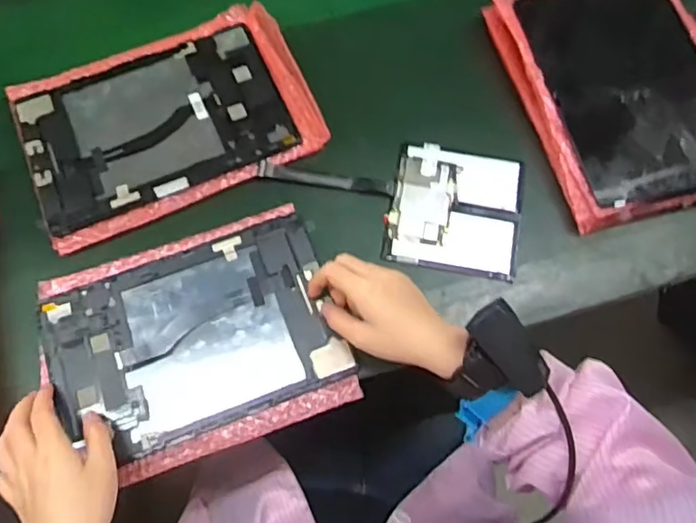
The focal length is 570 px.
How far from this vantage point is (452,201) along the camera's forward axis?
0.553 metres

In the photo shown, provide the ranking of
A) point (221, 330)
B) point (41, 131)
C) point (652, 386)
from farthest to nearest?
1. point (652, 386)
2. point (41, 131)
3. point (221, 330)

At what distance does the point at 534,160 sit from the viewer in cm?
56.7

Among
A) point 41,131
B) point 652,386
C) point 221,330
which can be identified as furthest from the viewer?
point 652,386

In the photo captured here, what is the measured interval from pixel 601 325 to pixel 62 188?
3.642ft

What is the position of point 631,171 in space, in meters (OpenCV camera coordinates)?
(0.270, -0.085, 0.538)

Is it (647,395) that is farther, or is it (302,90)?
(647,395)

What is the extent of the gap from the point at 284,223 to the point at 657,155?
1.194 feet

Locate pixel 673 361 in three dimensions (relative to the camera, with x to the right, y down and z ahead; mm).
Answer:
(645, 197, 1120)

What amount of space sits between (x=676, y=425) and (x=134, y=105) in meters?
1.177

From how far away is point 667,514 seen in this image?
0.371m

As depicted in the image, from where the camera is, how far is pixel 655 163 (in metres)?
0.538

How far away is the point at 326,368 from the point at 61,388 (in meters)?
0.226

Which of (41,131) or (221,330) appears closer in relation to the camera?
(221,330)

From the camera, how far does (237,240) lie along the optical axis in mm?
532

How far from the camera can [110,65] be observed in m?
0.593

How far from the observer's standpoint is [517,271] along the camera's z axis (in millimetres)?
527

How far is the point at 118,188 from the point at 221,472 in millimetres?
341

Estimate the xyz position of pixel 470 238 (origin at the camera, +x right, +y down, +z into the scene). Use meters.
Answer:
(0.117, -0.022, 0.540)

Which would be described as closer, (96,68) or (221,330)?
(221,330)

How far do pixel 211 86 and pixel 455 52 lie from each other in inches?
10.22

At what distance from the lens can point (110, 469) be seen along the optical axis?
1.392ft

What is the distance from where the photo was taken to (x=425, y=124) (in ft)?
1.906
